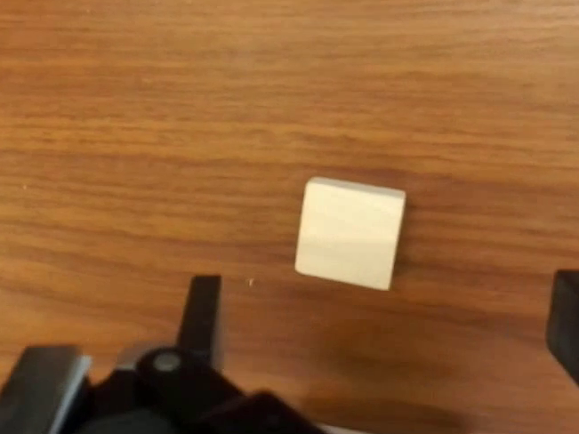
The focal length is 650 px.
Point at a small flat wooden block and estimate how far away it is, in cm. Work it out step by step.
Position in the image: (349, 237)
Endpoints: (299, 224), (398, 241)
Apparent size = sqrt((398 - 299)^2 + (241 - 224)^2) = 100 px
True size: about 3.3 cm
Depth = focal length * true size / apparent size = 650 * 3.3 / 100 = 21.4 cm
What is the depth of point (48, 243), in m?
0.252
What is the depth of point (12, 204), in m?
0.252
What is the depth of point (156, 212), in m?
0.240
